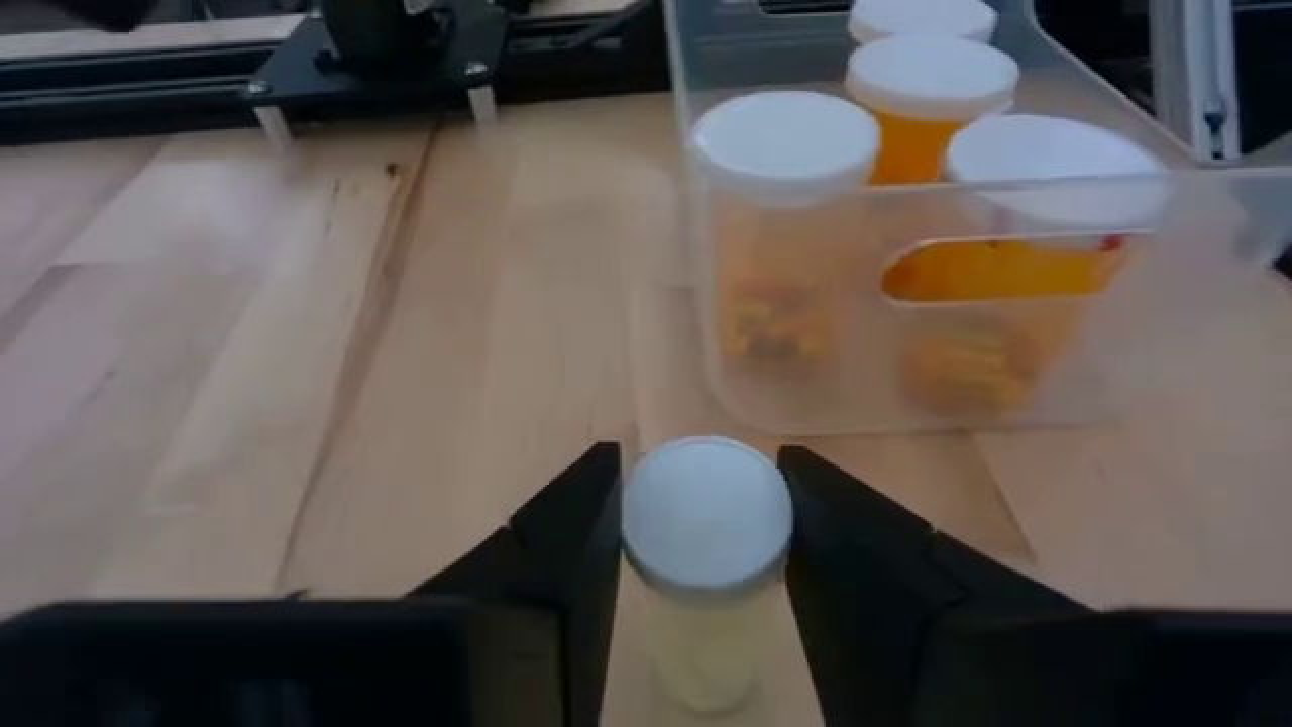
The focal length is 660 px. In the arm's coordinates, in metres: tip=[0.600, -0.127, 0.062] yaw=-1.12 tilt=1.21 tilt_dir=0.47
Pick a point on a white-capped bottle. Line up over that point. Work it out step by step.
White-capped bottle: at (705, 542)
Going straight down, the gripper lands at: (710, 483)
Gap right in the picture ≈ -0.002 m
Gap up in the picture ≈ -0.014 m
Picture right, in the arm's axes = (cos(yaw), sin(yaw)) = (cos(-1.12), sin(-1.12)) = (0.436, -0.900)
Picture up, in the arm's axes = (-sin(yaw), cos(yaw)) = (0.900, 0.436)
Move = gap right × picture right + gap up × picture up = -0.002 × (0.436, -0.900) + (-0.014) × (0.900, 0.436) = (-0.013, -0.004) m
Target = tip + move = (0.600, -0.127) + (-0.013, -0.004) = (0.587, -0.131) m
Distance to move = √((-0.013)² + (-0.004)²) = 0.014 m
Lined up to begin with (within 0.02 m)? 0.014 < 0.02, so yes
